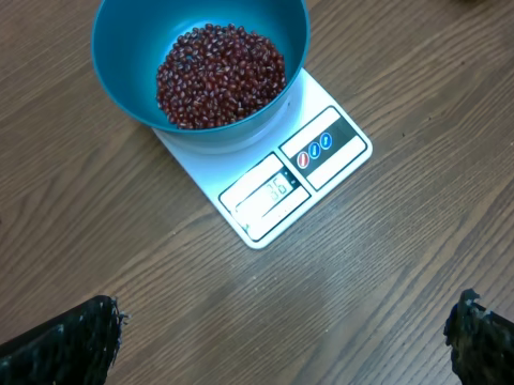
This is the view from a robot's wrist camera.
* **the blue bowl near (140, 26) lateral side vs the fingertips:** left
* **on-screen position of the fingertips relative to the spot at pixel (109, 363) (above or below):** above
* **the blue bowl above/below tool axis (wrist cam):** up: 71 millimetres
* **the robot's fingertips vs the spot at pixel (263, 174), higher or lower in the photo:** lower
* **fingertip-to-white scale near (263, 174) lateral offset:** left: 23 millimetres
